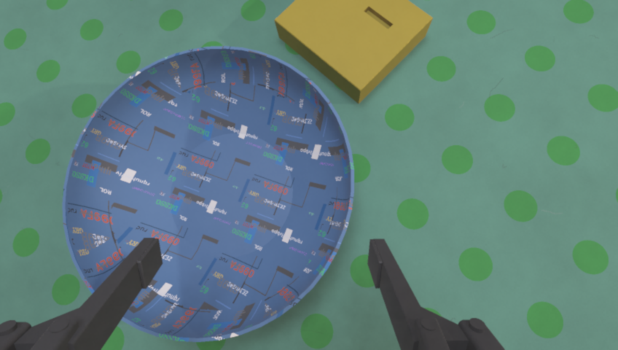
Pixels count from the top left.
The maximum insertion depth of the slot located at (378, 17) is 4 millimetres.
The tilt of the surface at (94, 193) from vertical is 22 degrees.
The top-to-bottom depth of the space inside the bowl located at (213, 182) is 51 millimetres.
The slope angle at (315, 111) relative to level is 62 degrees.
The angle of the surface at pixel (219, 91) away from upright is 46 degrees.
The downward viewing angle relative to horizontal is 76 degrees.
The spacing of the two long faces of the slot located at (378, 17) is 6 millimetres.
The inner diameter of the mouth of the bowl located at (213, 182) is 179 millimetres.
